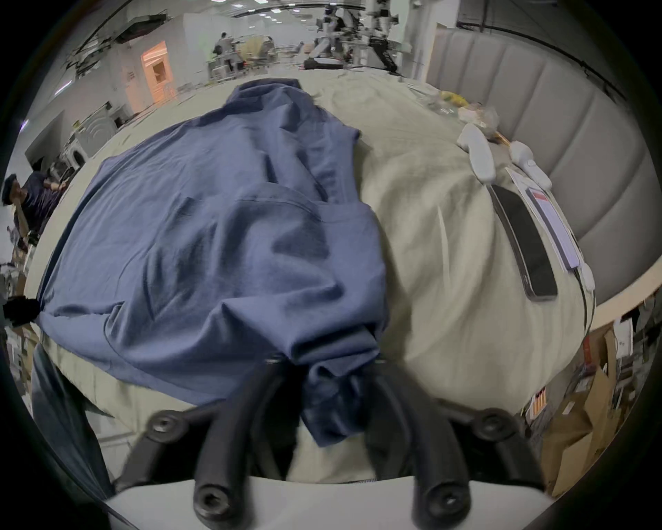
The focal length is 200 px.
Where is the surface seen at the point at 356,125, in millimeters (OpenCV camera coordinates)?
(38, -211, 246)

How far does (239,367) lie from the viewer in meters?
0.106

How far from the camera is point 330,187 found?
177mm

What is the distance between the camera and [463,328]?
116 millimetres

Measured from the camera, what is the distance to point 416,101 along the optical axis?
0.354 m

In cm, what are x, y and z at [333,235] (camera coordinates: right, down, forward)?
(0.2, -2.2, 14.2)

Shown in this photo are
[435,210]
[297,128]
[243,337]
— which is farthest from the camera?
[297,128]

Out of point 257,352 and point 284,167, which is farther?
point 284,167

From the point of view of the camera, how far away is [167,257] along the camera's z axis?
122 mm

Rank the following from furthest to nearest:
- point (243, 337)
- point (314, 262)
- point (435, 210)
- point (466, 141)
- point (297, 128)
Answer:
point (466, 141) → point (297, 128) → point (435, 210) → point (314, 262) → point (243, 337)

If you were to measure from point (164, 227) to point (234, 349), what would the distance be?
0.138 meters

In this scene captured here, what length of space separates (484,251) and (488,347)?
0.088 m

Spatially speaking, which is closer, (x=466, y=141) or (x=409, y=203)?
(x=409, y=203)

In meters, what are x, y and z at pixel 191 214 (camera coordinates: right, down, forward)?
(-0.130, -0.048, 0.148)

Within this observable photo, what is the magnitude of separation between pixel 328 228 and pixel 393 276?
0.059 m

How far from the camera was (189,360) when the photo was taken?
9.6cm

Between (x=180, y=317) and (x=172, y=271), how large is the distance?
0.037 metres

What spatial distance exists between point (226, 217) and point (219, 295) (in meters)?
0.057

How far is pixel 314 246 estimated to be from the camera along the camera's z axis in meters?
0.133

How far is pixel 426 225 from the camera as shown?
15.7cm

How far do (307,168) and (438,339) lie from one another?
19.2 cm

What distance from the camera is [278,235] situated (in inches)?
5.01
